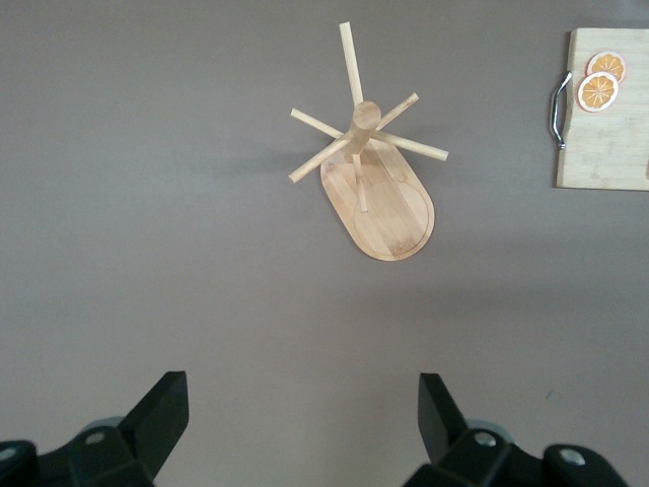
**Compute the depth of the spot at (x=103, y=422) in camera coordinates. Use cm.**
67.4 centimetres

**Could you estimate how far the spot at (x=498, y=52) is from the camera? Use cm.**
60.7 centimetres

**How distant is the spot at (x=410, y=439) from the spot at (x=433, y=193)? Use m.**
0.423 metres

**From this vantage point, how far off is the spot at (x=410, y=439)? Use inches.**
26.6 inches

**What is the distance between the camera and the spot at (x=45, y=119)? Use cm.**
61.8 centimetres

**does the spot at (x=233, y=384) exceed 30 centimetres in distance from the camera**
Yes

